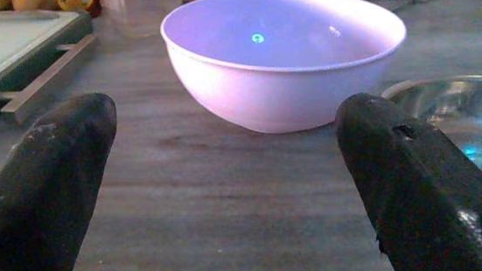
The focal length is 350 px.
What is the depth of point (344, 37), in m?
0.238
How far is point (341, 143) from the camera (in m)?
0.099
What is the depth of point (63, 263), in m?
0.069
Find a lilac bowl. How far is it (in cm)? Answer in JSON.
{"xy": [281, 59], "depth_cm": 25.8}
